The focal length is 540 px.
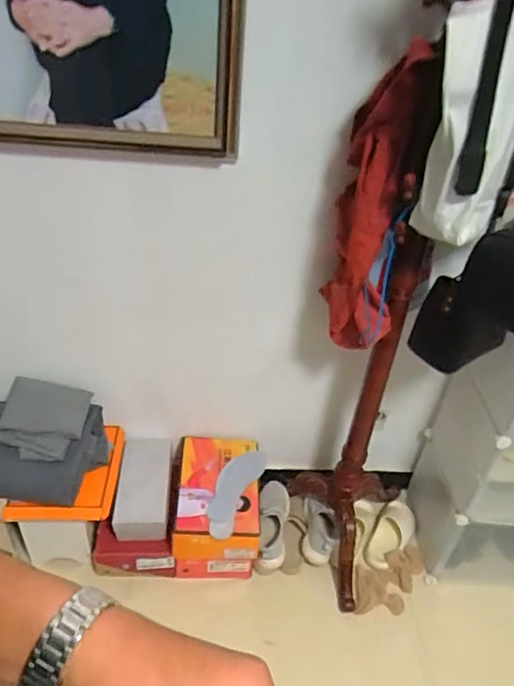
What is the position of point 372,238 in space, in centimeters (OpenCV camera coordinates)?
(22.6, -20.6, 106.1)

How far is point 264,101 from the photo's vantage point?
1106mm

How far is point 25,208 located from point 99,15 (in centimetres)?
46.3

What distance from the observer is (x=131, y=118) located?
107.5 cm

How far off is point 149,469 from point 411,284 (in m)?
0.893

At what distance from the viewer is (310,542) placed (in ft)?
5.035

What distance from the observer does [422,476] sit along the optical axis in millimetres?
1549

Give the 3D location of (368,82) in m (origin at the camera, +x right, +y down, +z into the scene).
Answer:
(0.243, -0.569, 1.183)

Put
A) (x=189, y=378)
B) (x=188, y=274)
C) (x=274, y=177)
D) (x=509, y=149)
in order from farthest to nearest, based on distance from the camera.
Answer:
(x=189, y=378) → (x=188, y=274) → (x=274, y=177) → (x=509, y=149)

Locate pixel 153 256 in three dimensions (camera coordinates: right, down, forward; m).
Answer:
(-0.266, -0.223, 1.387)

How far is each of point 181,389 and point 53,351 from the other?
37.6 centimetres

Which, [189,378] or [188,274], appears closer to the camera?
[188,274]

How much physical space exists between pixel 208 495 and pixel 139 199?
2.572ft

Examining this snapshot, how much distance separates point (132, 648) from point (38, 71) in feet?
3.743

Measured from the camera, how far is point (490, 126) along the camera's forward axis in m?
0.823

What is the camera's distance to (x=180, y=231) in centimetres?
133.1

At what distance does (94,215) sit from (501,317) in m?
0.924

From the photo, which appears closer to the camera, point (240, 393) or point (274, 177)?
point (274, 177)

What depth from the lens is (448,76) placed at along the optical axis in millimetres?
783

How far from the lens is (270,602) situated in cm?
147.9

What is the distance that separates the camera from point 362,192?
1033mm

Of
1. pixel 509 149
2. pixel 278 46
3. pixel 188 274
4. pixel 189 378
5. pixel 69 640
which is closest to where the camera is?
pixel 69 640

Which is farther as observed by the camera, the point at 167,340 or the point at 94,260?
the point at 167,340
